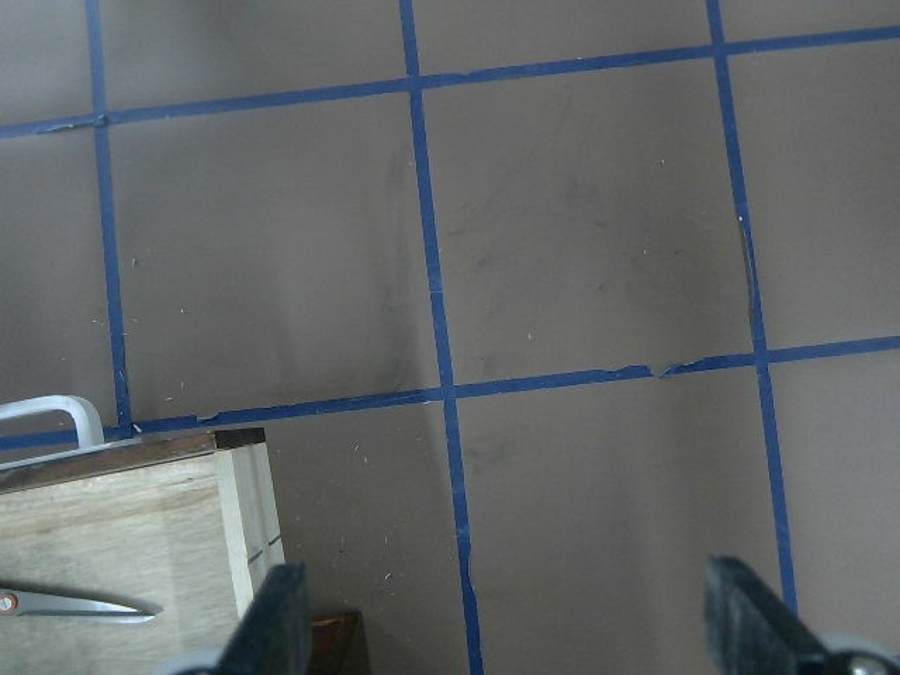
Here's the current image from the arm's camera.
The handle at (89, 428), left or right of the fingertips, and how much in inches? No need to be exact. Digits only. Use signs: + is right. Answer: -8
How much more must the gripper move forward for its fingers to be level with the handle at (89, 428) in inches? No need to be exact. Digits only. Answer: 7
